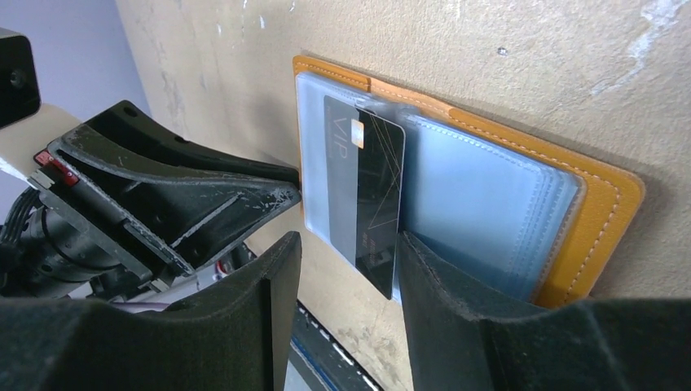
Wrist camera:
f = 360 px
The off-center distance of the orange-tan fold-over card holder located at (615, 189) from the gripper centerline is 6.7 centimetres right.
